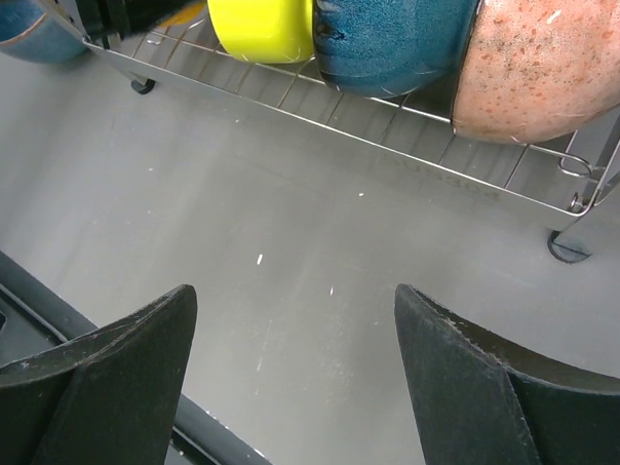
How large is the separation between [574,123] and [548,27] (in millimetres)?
48

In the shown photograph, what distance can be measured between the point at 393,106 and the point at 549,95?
0.156 metres

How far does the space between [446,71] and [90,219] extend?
1.078 feet

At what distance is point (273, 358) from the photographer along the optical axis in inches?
11.15

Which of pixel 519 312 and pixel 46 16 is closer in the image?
pixel 519 312

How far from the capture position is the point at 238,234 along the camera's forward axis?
1.036 ft

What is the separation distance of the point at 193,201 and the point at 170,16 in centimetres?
13.9

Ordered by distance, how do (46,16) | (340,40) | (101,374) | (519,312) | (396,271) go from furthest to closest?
(46,16) → (396,271) → (519,312) → (340,40) → (101,374)

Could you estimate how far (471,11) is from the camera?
0.557ft

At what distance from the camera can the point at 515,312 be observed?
9.50 inches

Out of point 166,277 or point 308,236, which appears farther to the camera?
point 166,277

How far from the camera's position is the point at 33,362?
0.077 meters

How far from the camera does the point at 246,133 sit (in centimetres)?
33.5

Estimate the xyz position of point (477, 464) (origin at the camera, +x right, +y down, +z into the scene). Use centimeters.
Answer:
(3.4, 4.7, 8.0)

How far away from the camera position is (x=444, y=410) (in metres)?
0.098

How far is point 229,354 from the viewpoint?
0.967 ft

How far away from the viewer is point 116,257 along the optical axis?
1.151 ft

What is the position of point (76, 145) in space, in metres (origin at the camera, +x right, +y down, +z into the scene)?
(-0.236, -0.088, 0.401)

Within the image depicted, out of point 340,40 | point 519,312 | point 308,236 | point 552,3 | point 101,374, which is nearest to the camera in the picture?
point 101,374

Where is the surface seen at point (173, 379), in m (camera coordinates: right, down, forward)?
(-0.041, 0.045, 0.120)

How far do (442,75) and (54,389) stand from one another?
20.9 cm

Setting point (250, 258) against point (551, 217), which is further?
point (250, 258)

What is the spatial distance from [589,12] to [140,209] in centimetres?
33.3
